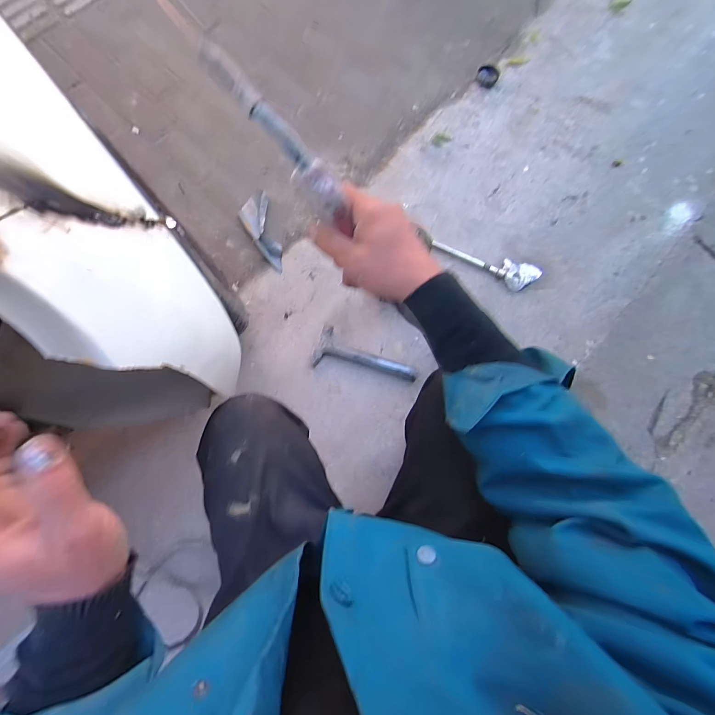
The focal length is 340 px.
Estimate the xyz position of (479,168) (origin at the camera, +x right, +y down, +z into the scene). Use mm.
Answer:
(398, -615, 1110)

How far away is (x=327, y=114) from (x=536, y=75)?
0.764m

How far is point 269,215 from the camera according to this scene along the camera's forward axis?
1037 mm

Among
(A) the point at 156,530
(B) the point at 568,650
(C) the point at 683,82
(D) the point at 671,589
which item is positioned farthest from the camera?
(C) the point at 683,82

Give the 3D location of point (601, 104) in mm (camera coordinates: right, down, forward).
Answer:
(849, -878, 1182)

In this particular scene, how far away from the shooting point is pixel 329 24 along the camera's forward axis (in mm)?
1152

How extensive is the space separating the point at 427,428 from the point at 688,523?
246mm

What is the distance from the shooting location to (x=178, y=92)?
1080 millimetres

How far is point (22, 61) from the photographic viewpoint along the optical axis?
0.345m

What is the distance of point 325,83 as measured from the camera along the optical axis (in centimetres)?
113.6

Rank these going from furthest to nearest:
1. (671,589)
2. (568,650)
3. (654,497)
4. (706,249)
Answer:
(706,249), (654,497), (671,589), (568,650)

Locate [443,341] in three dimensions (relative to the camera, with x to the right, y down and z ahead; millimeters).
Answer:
(84, -16, 334)

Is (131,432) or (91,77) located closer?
(131,432)

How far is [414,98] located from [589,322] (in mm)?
942

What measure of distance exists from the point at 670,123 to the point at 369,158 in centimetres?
101.1

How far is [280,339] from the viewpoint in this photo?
0.975m

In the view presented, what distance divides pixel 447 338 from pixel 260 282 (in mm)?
821

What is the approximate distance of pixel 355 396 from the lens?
919mm

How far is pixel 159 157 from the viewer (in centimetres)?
104.6

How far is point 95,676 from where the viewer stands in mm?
259

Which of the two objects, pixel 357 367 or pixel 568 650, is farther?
pixel 357 367

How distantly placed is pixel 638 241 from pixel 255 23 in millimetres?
1420

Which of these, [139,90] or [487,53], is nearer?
[139,90]
